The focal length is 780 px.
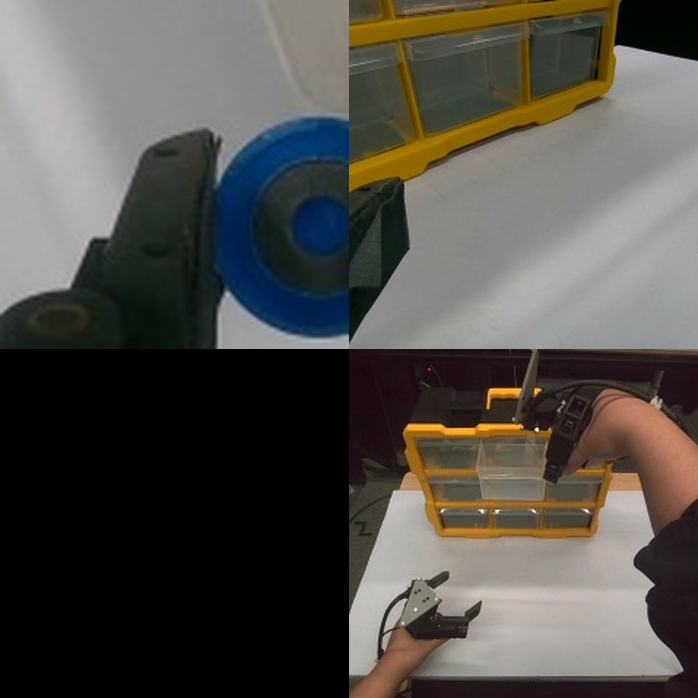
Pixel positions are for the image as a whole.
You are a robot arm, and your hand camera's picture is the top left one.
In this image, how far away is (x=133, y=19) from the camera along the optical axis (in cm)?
39.3

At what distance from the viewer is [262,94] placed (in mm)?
402

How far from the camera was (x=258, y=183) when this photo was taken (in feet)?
0.29

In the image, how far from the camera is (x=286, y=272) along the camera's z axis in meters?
0.09

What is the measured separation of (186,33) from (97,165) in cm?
8.1

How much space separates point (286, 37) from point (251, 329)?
15.8 centimetres

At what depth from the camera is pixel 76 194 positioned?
40.5 centimetres

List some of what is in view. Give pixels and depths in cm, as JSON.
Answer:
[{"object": "blue disc", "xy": [322, 226], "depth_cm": 8.9}]

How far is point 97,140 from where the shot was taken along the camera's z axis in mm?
401

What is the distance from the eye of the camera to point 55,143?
1.312 ft

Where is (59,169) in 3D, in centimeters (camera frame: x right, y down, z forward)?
(-5.8, -0.3, 40.2)

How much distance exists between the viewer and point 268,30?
1.305 feet

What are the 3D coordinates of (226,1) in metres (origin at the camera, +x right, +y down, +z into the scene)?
(0.027, -0.088, 0.395)
